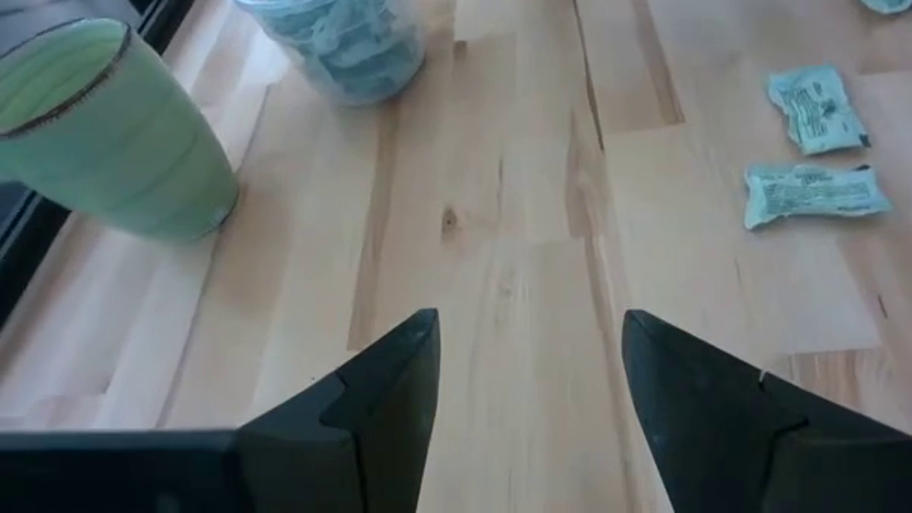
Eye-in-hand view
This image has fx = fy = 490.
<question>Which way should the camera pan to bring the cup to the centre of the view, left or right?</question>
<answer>left</answer>
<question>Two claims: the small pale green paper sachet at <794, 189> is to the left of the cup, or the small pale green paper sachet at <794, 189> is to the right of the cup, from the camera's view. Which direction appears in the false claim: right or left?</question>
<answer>left</answer>
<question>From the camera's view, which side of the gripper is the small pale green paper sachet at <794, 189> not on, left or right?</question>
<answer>left</answer>
